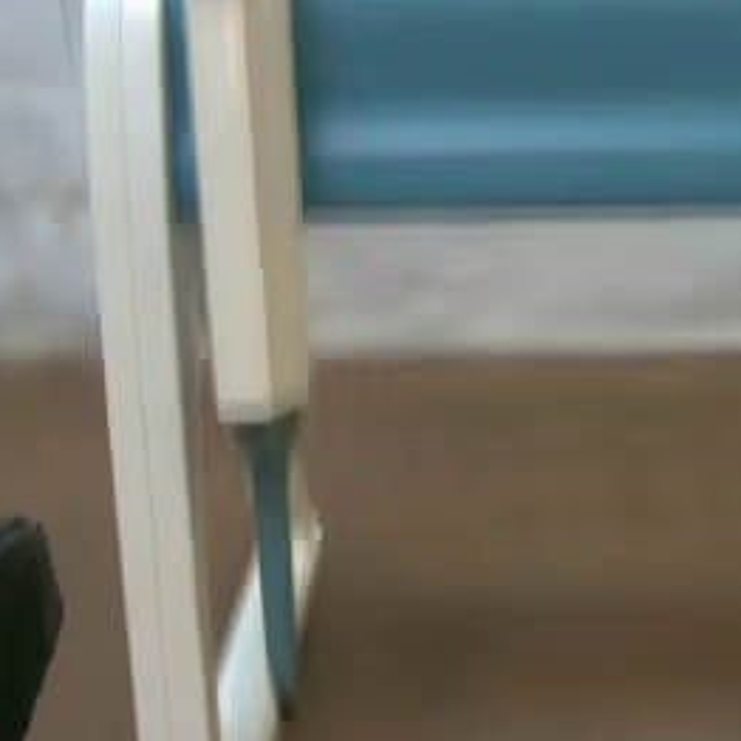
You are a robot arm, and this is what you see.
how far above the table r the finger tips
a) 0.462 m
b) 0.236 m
b) 0.236 m
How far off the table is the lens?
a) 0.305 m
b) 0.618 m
a) 0.305 m
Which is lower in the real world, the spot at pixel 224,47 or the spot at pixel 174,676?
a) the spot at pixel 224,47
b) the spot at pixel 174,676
b) the spot at pixel 174,676
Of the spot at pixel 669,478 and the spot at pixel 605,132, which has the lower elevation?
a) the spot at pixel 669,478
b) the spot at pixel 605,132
a) the spot at pixel 669,478
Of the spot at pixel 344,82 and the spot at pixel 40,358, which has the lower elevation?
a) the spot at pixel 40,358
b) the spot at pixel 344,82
a) the spot at pixel 40,358
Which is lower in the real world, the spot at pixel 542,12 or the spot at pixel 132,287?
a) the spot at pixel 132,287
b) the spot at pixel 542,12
a) the spot at pixel 132,287
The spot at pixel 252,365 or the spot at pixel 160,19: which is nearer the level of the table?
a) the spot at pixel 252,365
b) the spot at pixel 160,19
a) the spot at pixel 252,365
